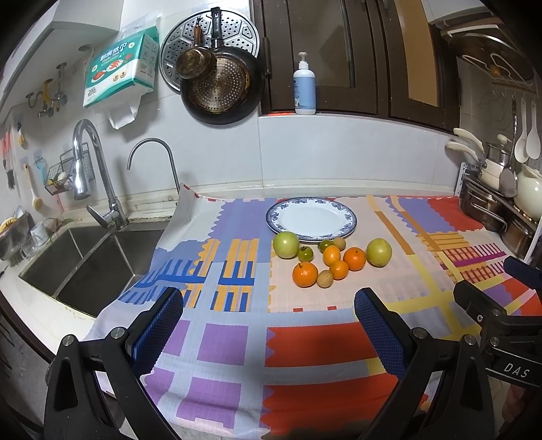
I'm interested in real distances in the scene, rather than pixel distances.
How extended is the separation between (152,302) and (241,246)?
0.213 metres

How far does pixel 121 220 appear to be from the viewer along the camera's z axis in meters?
0.587

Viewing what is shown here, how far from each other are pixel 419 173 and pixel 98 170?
1.177 m

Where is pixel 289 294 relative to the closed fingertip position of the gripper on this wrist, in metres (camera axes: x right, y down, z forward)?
(0.032, 0.067, 0.185)

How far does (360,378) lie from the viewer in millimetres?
182

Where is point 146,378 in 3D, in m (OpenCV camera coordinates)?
(-0.161, 0.195, 0.186)

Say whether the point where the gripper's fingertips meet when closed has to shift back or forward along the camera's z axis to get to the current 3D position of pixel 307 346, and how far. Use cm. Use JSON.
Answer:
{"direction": "forward", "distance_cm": 10.3}

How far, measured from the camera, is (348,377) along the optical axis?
187mm

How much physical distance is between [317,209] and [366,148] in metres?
0.239

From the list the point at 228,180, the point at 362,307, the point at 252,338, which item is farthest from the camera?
the point at 228,180

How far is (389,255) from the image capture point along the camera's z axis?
0.327 m

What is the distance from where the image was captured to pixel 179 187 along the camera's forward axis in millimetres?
521

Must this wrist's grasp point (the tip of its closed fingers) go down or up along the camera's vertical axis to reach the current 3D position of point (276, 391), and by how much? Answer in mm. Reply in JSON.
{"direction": "down", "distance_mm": 148}

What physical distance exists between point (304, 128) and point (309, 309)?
17.96 inches

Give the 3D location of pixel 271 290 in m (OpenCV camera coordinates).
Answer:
(0.004, 0.097, 0.325)

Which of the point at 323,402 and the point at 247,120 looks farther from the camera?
the point at 247,120

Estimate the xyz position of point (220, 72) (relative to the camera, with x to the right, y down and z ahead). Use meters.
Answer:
(-0.120, -0.390, 0.399)

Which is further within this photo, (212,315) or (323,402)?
(212,315)

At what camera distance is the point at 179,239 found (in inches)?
18.78

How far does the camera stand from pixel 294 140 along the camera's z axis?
21.09 inches

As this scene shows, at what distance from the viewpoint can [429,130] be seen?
46.9cm

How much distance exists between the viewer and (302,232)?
0.457m

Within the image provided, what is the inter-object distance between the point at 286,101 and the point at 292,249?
0.448 meters

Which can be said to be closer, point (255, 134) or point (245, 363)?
point (245, 363)

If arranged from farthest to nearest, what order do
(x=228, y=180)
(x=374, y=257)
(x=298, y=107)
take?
(x=228, y=180) > (x=298, y=107) > (x=374, y=257)

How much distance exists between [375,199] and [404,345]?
0.604 m

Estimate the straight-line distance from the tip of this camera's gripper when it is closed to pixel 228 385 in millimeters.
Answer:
167
